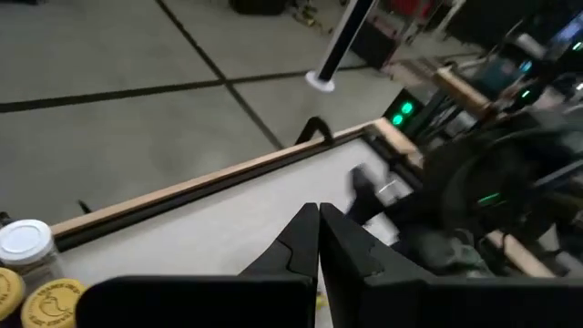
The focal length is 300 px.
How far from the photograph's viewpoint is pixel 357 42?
12.211ft

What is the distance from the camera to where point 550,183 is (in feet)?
0.91

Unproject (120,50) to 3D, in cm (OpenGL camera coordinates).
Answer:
(-120.3, 81.0, -203.7)

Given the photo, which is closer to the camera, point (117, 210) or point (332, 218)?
point (332, 218)

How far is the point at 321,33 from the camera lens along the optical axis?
3811 mm

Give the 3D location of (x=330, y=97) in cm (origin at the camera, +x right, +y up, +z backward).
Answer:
(34.7, 65.9, -278.9)

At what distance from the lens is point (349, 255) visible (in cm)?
6.7

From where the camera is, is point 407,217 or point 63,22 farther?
point 63,22

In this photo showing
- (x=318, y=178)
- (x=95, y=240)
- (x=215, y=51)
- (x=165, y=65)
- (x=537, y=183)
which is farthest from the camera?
(x=215, y=51)

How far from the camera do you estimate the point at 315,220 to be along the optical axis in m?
0.09

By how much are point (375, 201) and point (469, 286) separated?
0.32m

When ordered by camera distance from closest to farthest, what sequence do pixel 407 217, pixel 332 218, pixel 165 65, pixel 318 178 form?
pixel 332 218
pixel 407 217
pixel 318 178
pixel 165 65

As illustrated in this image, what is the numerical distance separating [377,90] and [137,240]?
322.8 centimetres

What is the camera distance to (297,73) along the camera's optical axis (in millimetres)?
2864

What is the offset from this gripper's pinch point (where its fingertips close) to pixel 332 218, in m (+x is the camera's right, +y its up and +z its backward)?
(0.002, 0.004, 0.020)

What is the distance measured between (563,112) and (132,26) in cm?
270.8

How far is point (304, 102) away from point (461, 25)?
346.3 cm

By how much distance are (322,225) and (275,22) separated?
12.594ft

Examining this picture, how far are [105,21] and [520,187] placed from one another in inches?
108.21

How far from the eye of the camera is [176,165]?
1582mm

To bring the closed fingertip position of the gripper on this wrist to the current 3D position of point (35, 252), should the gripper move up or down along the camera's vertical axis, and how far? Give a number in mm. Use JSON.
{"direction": "down", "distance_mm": 67}

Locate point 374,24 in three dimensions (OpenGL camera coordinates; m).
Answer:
(0.986, 1.727, -3.552)

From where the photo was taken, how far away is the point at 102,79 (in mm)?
1793

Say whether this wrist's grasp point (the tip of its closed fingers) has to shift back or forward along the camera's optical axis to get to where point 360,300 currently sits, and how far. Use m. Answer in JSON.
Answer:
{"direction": "back", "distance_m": 0.048}

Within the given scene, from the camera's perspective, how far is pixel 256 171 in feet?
2.01

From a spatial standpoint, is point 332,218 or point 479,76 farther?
point 479,76

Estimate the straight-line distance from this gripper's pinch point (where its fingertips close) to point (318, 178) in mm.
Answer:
572
